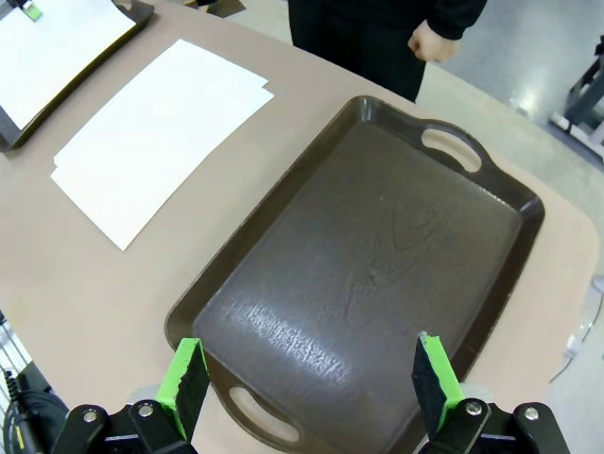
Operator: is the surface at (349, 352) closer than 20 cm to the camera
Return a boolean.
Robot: false
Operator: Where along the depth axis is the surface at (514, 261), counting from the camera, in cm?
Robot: Close to 36.0 cm.
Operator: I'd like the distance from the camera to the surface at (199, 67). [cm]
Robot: Around 50.3 cm.
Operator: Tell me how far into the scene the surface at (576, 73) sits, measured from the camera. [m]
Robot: 1.388 m, roughly.
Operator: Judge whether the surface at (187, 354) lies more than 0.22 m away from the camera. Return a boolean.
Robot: false
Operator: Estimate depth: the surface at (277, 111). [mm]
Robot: The camera is 454 mm from the surface at (277, 111).
